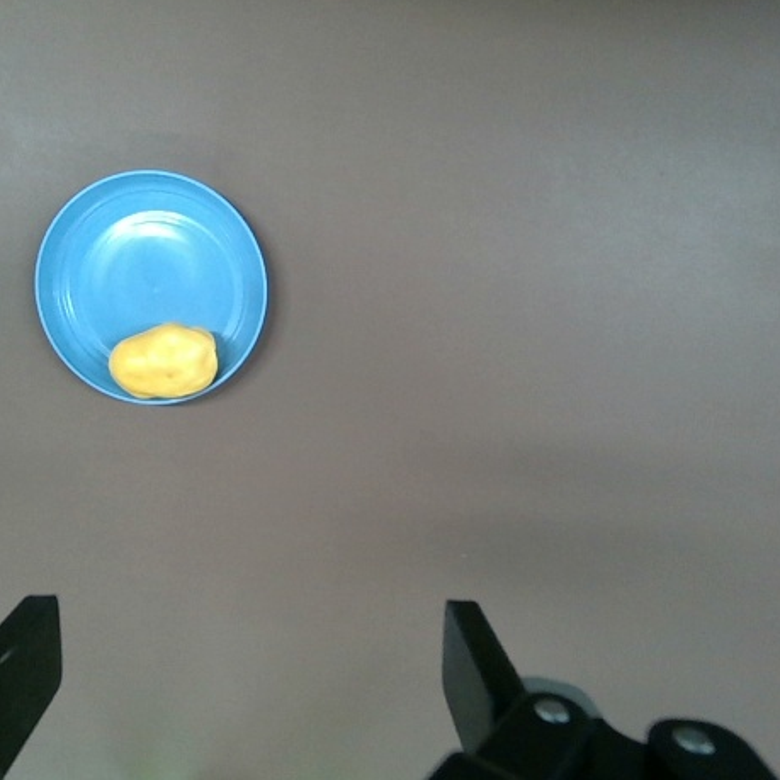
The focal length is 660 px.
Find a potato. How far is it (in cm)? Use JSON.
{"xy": [162, 361], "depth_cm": 54.3}
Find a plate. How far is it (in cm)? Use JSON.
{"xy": [146, 252], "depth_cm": 57.7}
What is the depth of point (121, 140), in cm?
56.6
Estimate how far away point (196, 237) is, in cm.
57.5
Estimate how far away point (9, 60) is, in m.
0.556
